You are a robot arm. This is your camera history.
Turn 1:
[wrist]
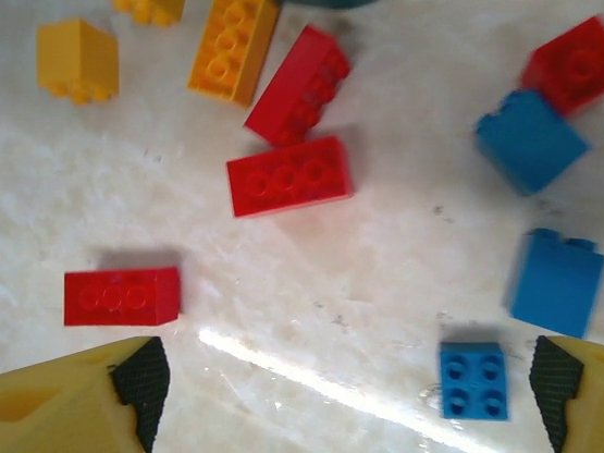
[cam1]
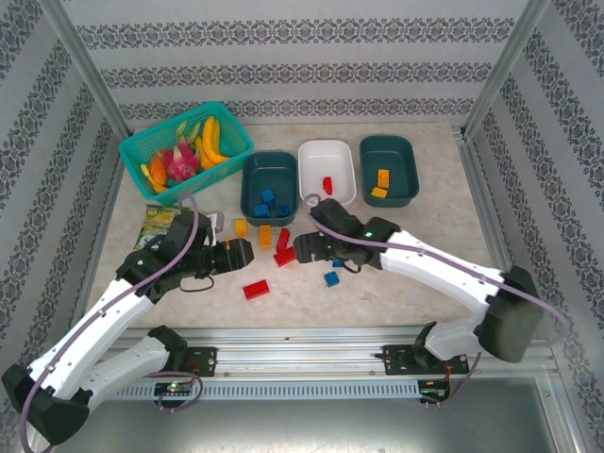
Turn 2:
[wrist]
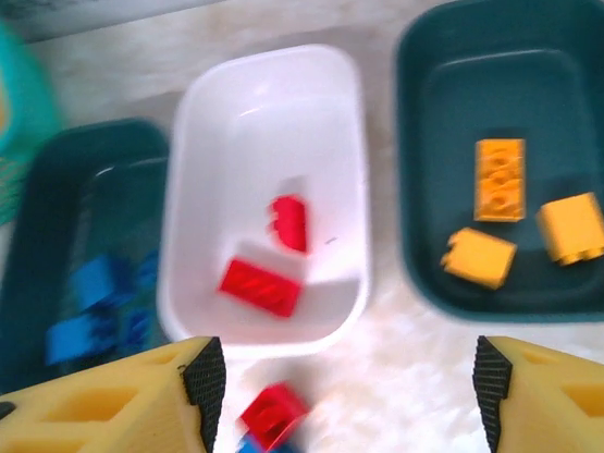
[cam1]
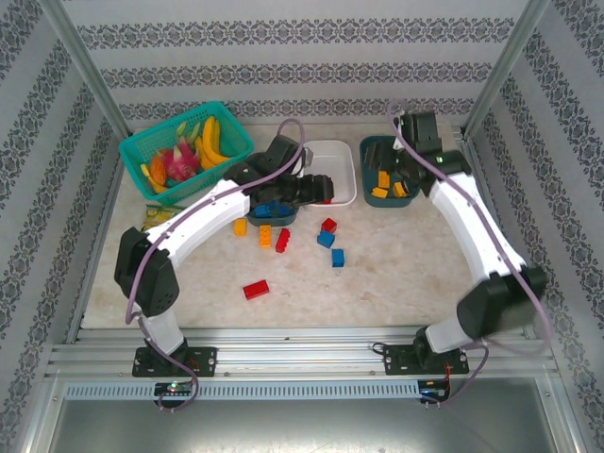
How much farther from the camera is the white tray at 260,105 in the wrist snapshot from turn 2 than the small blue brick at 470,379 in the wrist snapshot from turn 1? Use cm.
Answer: 21.3
